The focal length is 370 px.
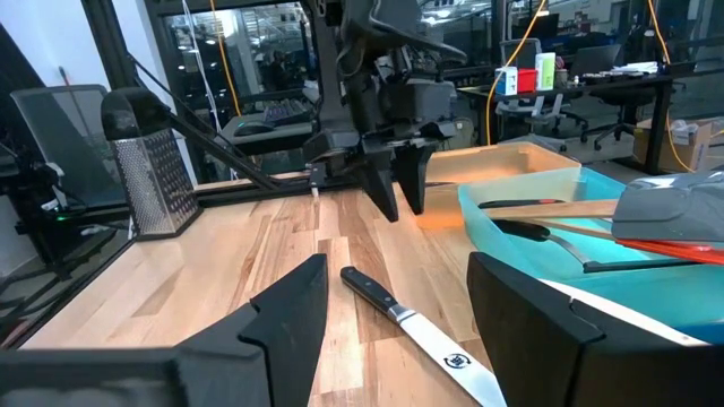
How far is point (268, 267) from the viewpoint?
0.493 meters

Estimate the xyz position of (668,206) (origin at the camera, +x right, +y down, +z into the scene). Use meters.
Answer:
(0.236, 0.001, 0.289)

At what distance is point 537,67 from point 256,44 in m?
2.531

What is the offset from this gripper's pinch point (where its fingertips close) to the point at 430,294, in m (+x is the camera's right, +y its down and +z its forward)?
(0.053, 0.078, 0.288)

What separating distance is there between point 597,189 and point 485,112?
2.336m

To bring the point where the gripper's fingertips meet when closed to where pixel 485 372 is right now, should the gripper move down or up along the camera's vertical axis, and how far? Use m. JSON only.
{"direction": "down", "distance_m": 0.113}

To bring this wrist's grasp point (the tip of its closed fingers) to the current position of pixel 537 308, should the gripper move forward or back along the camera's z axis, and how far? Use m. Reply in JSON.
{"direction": "back", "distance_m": 0.039}

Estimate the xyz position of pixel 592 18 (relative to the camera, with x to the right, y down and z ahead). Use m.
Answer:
(2.090, -1.768, 3.442)

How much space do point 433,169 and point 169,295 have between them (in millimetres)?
495

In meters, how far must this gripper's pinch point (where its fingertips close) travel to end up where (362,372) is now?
0.235

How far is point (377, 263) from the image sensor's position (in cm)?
47.1

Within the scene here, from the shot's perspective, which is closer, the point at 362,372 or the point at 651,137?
the point at 362,372

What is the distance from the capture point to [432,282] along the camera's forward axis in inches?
16.54

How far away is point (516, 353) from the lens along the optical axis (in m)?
0.079

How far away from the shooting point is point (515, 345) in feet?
0.259

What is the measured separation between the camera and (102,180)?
233.8cm

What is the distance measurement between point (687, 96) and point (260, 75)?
4.043 metres

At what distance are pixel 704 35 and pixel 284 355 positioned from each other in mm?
4707

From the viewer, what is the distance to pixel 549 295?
7.7 cm

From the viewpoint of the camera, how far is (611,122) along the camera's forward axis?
3.771 m

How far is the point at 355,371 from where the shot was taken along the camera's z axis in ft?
1.018

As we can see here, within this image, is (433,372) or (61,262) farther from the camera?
(61,262)

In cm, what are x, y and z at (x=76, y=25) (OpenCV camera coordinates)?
(-222.6, -135.5, 273.8)

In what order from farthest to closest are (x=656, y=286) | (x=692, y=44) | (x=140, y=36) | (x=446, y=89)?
1. (x=692, y=44)
2. (x=140, y=36)
3. (x=446, y=89)
4. (x=656, y=286)

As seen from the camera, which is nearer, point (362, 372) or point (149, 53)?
point (362, 372)

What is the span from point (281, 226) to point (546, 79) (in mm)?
2361

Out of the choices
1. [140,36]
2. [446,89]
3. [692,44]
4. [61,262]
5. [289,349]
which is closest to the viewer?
[289,349]
